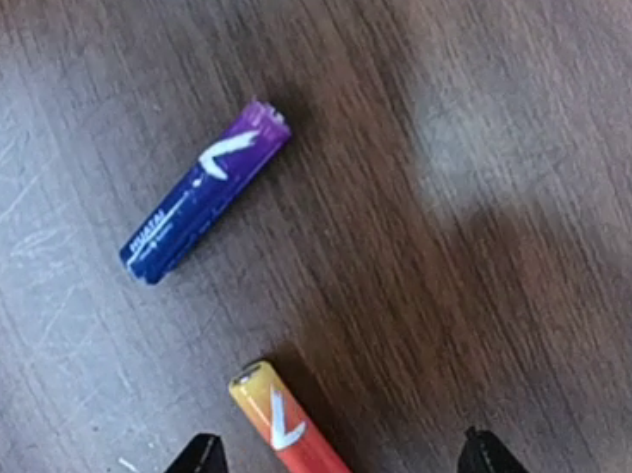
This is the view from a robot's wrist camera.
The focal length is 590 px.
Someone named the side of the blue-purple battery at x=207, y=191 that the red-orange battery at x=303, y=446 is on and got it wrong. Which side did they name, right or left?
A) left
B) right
A
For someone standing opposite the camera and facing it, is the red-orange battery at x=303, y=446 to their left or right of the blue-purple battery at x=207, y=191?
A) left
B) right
A
